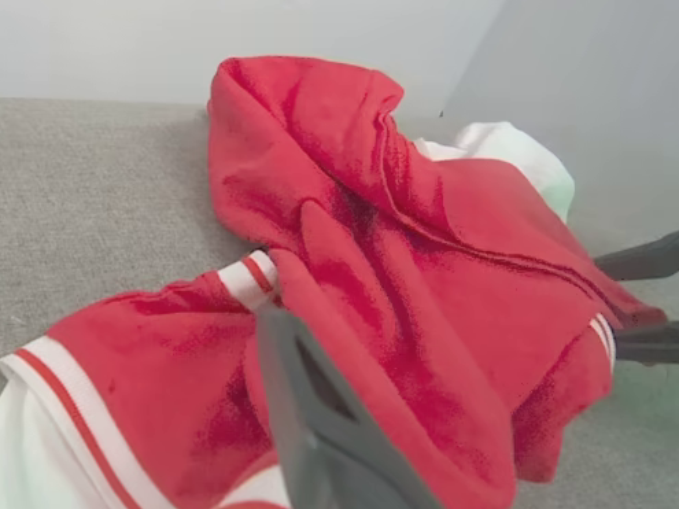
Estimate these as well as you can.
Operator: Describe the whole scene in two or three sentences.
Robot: A red piece of clothing with white striped trim lies bunched up on a grey fabric surface, with some white cloth showing at its edges. Dark grey gripper parts reach in from the bottom and the right side. A plain pale surface is visible behind.
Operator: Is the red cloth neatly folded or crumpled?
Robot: Crumpled
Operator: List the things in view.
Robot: Red clothing with white trim, white cloth, grey fabric surface, dark grey gripper parts
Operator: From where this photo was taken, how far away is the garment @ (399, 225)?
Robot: 10.4in
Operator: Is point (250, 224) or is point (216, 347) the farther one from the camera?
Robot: Point (250, 224)
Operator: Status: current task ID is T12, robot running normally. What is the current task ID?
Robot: The current task ID is T12.
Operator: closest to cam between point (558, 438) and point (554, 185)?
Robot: Point (558, 438)
